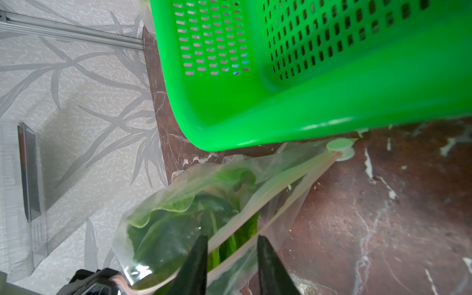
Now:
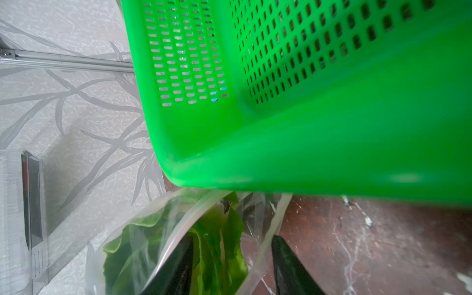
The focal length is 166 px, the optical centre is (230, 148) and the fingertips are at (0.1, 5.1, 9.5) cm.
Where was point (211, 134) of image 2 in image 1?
[233, 106]
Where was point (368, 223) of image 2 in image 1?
[392, 196]
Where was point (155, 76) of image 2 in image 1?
[178, 42]
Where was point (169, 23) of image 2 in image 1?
out of view
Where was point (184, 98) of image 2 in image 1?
[207, 68]
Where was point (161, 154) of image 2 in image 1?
[186, 120]
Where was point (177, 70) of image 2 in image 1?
[200, 37]
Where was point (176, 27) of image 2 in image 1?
out of view
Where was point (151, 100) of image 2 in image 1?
[173, 66]
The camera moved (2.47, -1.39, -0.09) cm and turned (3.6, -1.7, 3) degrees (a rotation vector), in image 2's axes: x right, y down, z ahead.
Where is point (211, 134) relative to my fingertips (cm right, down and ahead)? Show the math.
Match in image 1: (233, 106)
Lens distortion: small
With the camera's turn undone = (233, 106) rotated by (-3.6, 1.7, -3) degrees = (236, 117)
Disparity in x = 236 - 211 = 25 px
Pixels from centre = 236 - 230 = 6 px
Depth = (focal length * move right - pixels from centre * move ahead) / disparity = (166 * 2.47 - 6 * (-0.09)) / 25 = (410.02 - (-0.54)) / 25 = 410.56 / 25 = 16.4 cm
Right of the camera = (x - centre x) * depth / focal length = (211 - 230) * 16.4 / 166 = -1.9 cm
Down from the camera = (y - centre y) * depth / focal length = (134 - 148) * 16.4 / 166 = -1.4 cm
From the fingertips = (right, down, depth) - fingertips = (-1.9, -1.4, 16.4) - (0.1, 5.1, 9.5) = (-2.0, -6.5, 6.9) cm
Between the fingers? no
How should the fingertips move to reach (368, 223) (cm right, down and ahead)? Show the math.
Match in image 1: (392, 196)
Lens distortion: small
With the camera's turn undone = (392, 196) rotated by (-3.6, 1.7, -3) degrees = (408, 200)
Disparity in x = 408 - 368 = 40 px
Pixels from centre = 408 - 230 = 178 px
Depth = (focal length * move right - pixels from centre * move ahead) / disparity = (166 * 2.47 - 178 * (-0.09)) / 40 = (410.02 - (-16.02)) / 40 = 426.04 / 40 = 10.7 cm
Right of the camera ≈ 9.0 cm
Down from the camera ≈ 4.5 cm
From the fingertips = (right, down, depth) - fingertips = (9.0, 4.5, 10.7) - (0.1, 5.1, 9.5) = (8.9, -0.6, 1.2) cm
Between the fingers? no
